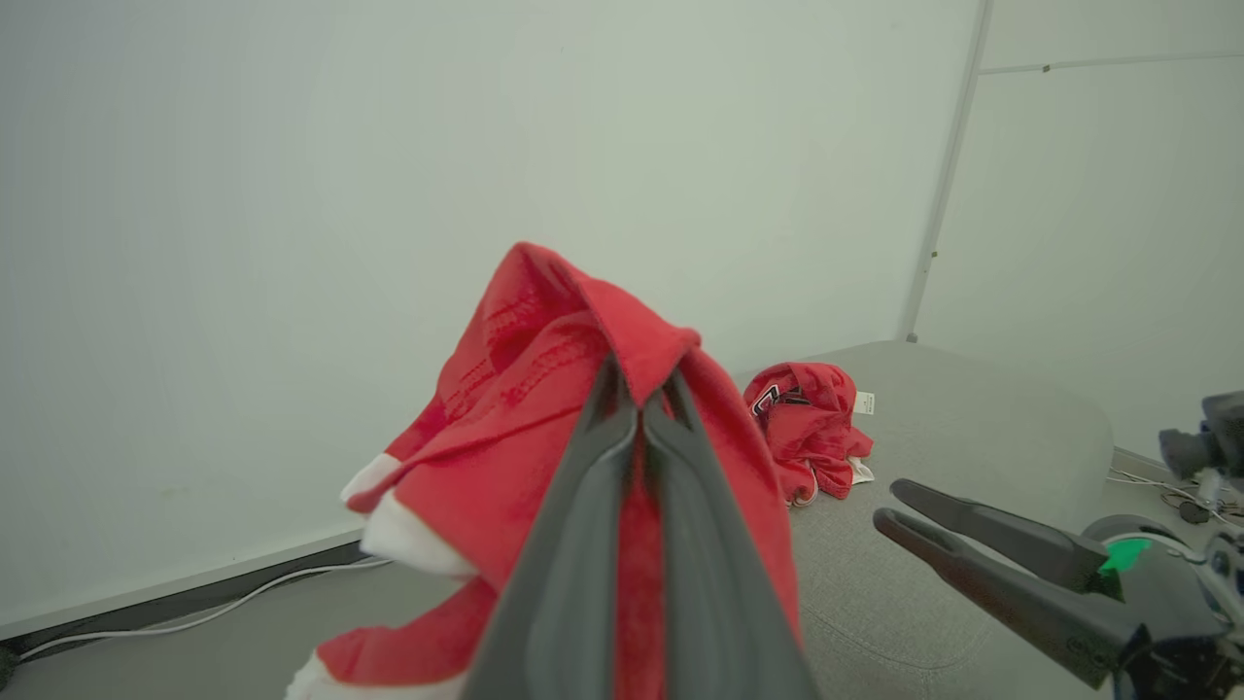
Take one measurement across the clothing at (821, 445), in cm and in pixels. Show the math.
Real size ~ 15.6 cm
Endpoints: (787, 363), (844, 497)
Size in pixels = sqrt((844 - 787)**2 + (497 - 363)**2) = 146 px
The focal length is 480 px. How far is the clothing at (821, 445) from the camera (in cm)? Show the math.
Distance from the camera = focal length * real size / size in pixels = 480 * 15.6 / 146 = 51.3 cm
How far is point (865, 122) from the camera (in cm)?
123.1
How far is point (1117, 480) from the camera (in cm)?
128.3
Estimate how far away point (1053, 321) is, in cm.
121.0
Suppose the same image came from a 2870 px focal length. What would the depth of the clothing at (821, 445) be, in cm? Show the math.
Distance from the camera = focal length * real size / size in pixels = 2870 * 15.6 / 146 = 306.7 cm
